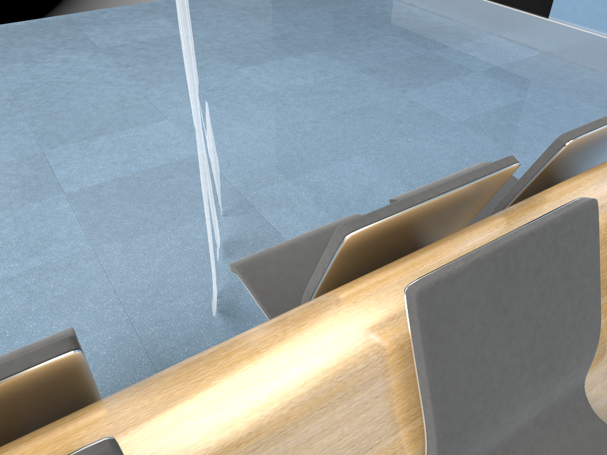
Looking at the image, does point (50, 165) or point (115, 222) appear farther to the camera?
point (50, 165)

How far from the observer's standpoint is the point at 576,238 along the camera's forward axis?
103 cm

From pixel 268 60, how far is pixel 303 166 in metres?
1.58

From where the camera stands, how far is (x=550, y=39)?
163 inches

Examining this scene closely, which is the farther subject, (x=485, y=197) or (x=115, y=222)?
(x=115, y=222)

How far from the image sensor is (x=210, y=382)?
2.71 feet

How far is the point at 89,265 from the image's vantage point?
2.20 meters

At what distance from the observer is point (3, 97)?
3493 mm

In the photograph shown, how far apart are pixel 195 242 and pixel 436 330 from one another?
1613 millimetres

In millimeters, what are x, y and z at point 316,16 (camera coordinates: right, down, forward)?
(119, -1975, 4927)

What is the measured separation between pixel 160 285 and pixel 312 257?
775 millimetres

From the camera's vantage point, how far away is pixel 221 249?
2285 mm

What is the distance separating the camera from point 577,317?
1.09 metres

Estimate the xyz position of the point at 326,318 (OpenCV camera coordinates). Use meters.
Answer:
(0.04, 0.16, 0.93)

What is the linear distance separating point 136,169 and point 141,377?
1.36 meters

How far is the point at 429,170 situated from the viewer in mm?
2803

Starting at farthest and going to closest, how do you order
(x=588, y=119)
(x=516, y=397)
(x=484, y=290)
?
(x=588, y=119) > (x=516, y=397) > (x=484, y=290)

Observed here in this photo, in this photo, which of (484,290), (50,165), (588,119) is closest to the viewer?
(484,290)

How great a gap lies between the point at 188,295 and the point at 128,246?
436 mm

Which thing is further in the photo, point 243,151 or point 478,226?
point 243,151

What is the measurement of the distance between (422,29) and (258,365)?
442cm

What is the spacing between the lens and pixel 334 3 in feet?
17.3

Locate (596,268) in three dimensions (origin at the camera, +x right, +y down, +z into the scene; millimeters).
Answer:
(607, 85, 1088)
